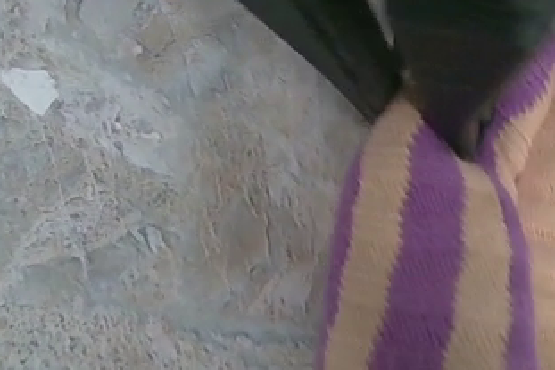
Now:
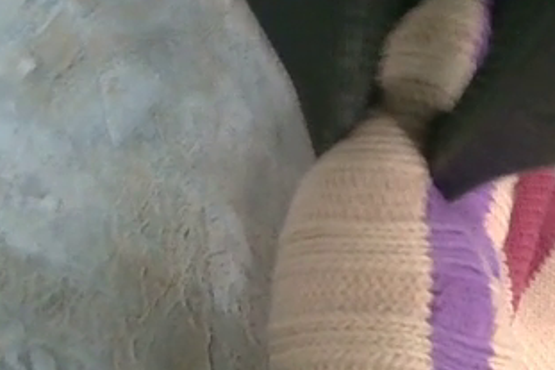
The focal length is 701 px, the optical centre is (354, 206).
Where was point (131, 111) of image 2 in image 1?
[207, 74]
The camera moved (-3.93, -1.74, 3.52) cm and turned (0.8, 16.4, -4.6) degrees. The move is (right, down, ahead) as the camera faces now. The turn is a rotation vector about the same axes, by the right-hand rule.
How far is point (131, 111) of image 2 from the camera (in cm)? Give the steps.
Same point in image 1: (207, 74)
Lens distortion: small
Without the rotation = (207, 74) rotated by (-0.8, -16.4, 4.6) degrees = (-9, 49)
Disparity in x = -9 - 131 = -140 px
Pixels from centre = -9 - 354 = -363 px
Depth = (focal length × move right - pixels from centre × move ahead) / disparity = (701 × (-3.93) - (-363) × 3.52) / (-140) = (-2754.93 - (-1277.76)) / (-140) = -1477.17 / (-140) = 10.6 cm
